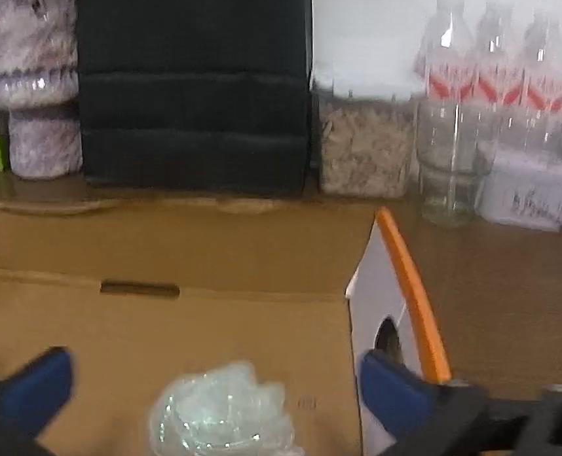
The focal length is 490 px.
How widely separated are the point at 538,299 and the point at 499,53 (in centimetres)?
31.1

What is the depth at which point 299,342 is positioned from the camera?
0.304 metres

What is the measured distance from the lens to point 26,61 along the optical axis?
1.608ft

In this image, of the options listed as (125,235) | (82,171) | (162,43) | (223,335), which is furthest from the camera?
(82,171)

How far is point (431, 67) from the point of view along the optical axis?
1.689 feet

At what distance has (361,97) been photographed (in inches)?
18.82

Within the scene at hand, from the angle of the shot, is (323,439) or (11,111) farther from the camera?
(11,111)

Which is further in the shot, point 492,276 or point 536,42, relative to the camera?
point 536,42

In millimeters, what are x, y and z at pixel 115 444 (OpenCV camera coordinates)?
(-82, 111, 221)

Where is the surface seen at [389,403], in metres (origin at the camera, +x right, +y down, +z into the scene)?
(0.028, 0.044, 0.115)

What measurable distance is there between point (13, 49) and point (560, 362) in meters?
0.618

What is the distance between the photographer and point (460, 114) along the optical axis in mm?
498

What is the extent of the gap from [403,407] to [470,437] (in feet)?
0.105

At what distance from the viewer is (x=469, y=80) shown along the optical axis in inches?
20.25

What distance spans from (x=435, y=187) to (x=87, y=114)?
15.52 inches

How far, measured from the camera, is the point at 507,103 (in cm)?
51.9

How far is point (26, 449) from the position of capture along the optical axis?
0.201 ft

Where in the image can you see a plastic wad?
(224,421)
